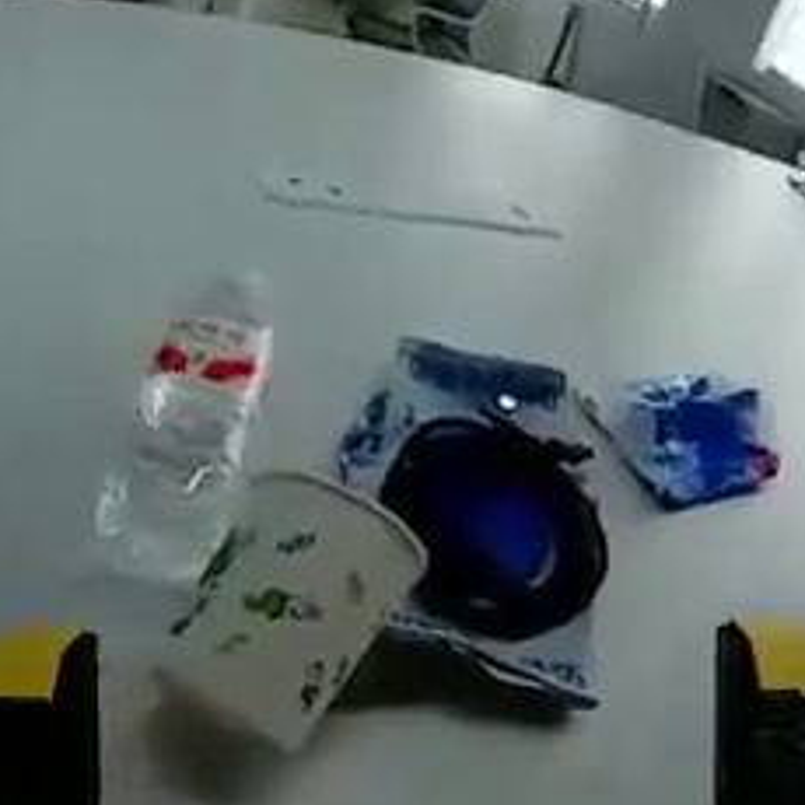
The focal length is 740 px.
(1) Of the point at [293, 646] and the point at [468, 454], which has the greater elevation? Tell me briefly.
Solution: It's the point at [293, 646].
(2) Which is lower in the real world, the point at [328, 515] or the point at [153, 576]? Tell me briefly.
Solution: The point at [153, 576] is lower.
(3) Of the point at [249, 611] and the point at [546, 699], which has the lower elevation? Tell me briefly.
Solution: The point at [546, 699] is lower.
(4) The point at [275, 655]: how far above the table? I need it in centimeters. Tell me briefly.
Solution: It's 5.9 cm up.
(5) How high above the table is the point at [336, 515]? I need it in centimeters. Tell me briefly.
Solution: Its height is 7.7 cm.
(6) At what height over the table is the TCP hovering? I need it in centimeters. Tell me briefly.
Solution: The tips are 14.7 cm up.
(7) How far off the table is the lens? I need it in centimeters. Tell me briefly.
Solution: It's 25.1 cm up.
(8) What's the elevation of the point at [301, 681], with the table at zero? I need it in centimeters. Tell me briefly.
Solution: It's 5.4 cm up.
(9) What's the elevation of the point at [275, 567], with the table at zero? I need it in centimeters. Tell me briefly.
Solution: It's 6.9 cm up.
